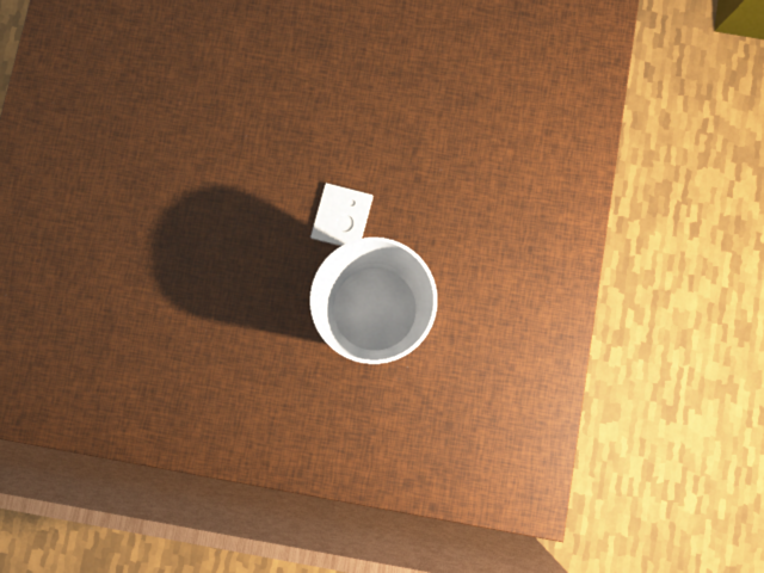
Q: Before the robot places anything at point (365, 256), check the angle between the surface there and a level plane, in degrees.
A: 82°.
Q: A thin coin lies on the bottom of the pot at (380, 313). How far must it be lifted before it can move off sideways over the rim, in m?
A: 0.147 m.
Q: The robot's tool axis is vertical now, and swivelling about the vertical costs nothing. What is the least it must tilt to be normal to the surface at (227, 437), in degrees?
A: 0°.
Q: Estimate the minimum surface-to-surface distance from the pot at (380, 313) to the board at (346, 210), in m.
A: 0.031 m.
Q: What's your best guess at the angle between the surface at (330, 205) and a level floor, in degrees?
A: 0°.
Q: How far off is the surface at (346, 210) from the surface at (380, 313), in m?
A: 0.185 m.
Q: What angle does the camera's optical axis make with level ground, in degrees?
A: 83°.
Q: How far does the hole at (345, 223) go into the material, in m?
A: 0.004 m.
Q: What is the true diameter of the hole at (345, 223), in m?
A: 0.031 m.
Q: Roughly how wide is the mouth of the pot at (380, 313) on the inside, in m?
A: 0.177 m.
